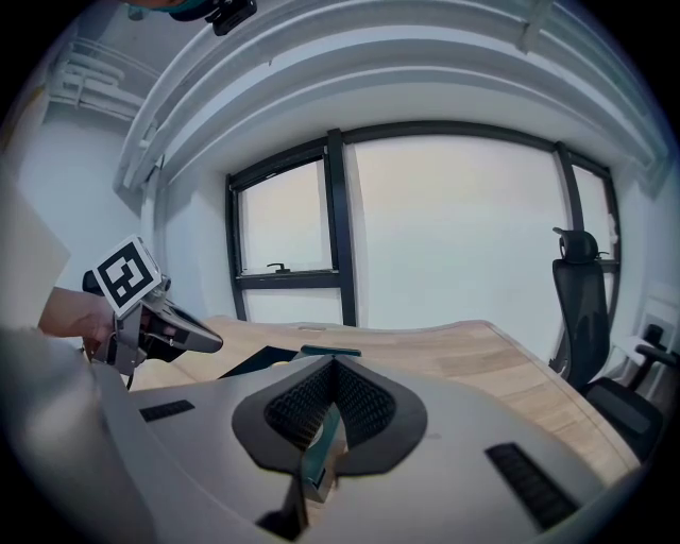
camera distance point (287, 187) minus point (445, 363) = 629mm
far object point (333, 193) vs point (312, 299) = point (312, 299)
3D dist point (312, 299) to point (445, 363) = 784mm
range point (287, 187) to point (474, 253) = 1184mm
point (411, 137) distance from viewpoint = 713mm
